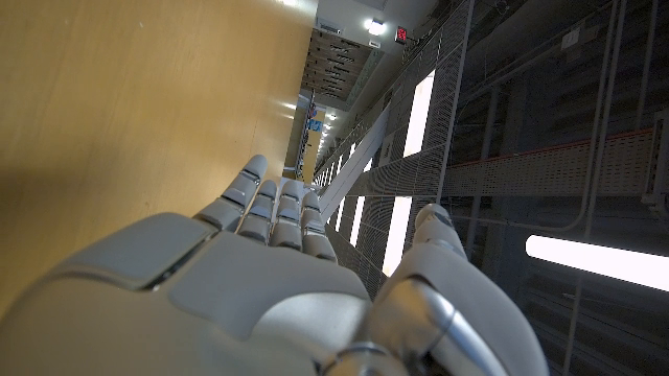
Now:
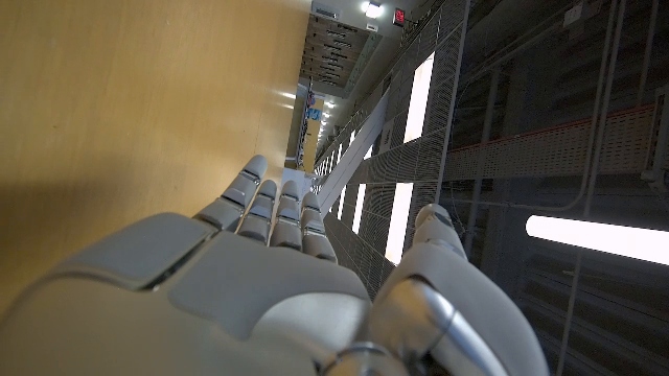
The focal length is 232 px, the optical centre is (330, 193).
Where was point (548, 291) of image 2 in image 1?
[548, 313]
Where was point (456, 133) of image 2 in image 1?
[455, 149]
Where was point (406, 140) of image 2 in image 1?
[405, 154]
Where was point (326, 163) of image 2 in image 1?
[326, 173]
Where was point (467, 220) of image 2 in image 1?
[466, 237]
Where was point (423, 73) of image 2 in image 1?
[424, 90]
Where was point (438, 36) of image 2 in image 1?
[438, 54]
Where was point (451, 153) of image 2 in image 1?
[450, 168]
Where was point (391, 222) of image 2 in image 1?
[389, 237]
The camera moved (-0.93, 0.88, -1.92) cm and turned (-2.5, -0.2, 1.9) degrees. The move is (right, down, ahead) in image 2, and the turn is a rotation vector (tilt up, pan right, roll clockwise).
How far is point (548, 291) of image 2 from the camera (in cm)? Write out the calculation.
Match in image 1: (548, 313)
Lens distortion: small, but non-square pixels can throw off triangulation
Depth by eye ~ 281.7 cm
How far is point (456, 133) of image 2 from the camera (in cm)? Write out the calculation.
Match in image 1: (455, 149)
Lens distortion: small
Corrected for the turn = (455, 149) rotated by (2.5, 0.2, -1.9) degrees = (456, 134)
Shift in y = 134 - 133 = 1 px, too small to triangulate
Depth by eye ~ 465.7 cm
